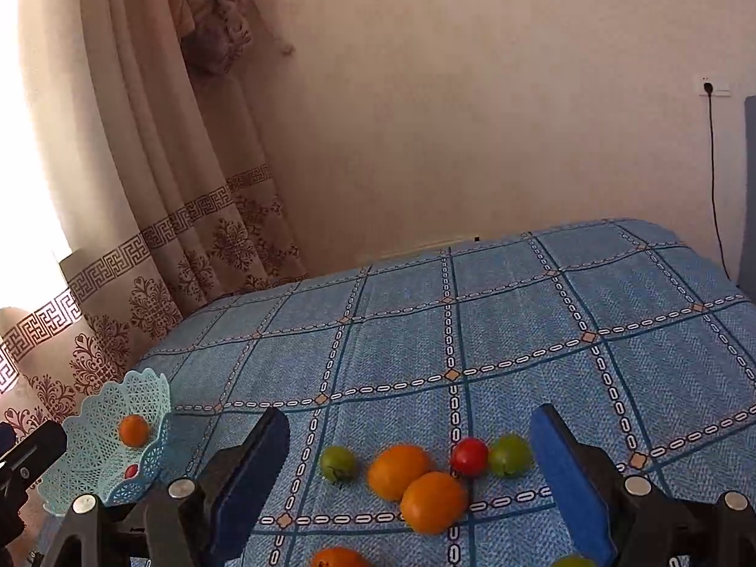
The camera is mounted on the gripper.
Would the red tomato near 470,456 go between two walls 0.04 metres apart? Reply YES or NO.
YES.
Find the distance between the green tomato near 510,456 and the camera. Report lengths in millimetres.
Its depth is about 217 millimetres.
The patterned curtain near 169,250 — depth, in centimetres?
Its depth is about 62.9 centimetres.
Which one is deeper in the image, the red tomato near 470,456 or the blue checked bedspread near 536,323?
I'd go with the blue checked bedspread.
